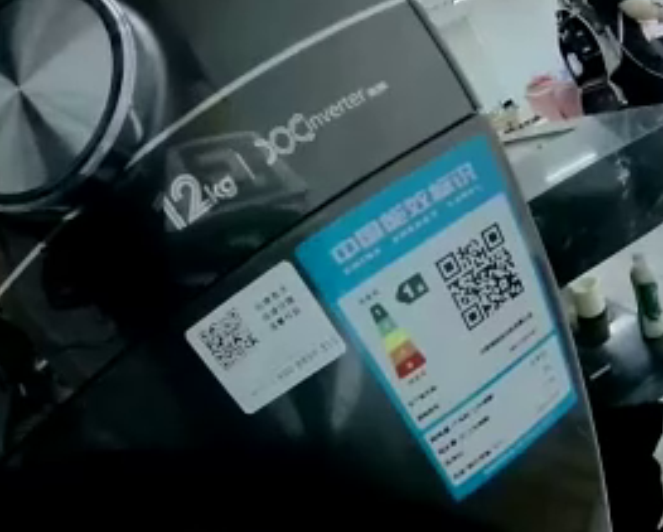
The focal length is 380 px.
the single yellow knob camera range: no single yellow knob in this image
